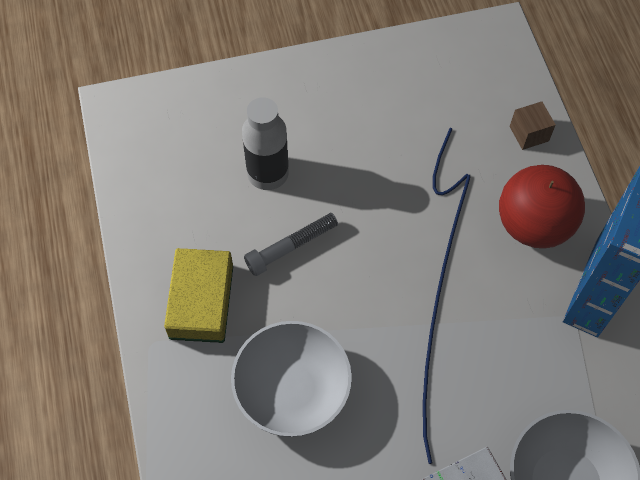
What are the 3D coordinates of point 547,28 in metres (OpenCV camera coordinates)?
(0.506, -0.471, 2.112)

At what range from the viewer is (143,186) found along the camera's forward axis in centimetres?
100.5

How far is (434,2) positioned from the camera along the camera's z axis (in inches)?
84.42

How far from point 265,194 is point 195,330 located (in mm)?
179

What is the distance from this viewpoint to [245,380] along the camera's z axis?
2.927ft

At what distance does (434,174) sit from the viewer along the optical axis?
1.008 m

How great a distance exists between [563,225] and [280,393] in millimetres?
316

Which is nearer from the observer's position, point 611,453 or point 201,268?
point 611,453

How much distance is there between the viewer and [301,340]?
0.910 meters

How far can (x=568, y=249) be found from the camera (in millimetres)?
973

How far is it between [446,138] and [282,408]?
347mm

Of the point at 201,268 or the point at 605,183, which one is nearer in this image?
the point at 201,268

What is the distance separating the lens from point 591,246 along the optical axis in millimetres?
974

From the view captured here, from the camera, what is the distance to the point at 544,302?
946mm

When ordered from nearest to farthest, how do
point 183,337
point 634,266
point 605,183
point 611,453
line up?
1. point 634,266
2. point 611,453
3. point 183,337
4. point 605,183

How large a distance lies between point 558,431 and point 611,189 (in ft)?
3.780

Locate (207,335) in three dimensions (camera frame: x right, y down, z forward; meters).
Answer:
(-0.108, 0.091, 0.908)
